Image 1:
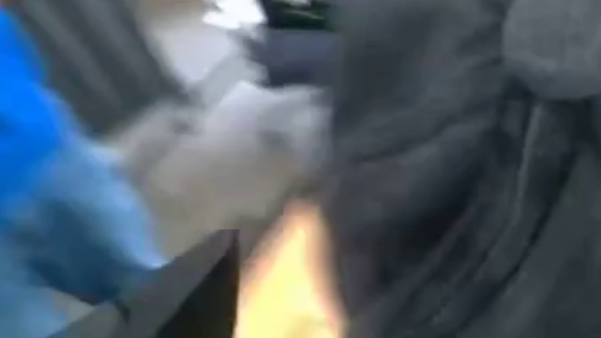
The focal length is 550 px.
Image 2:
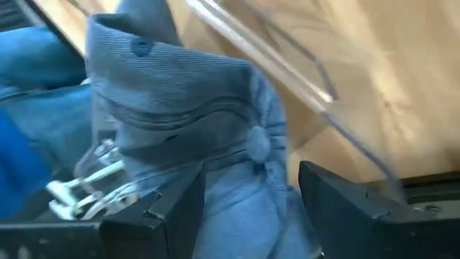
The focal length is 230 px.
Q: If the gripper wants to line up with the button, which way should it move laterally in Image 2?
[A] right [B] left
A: [B] left
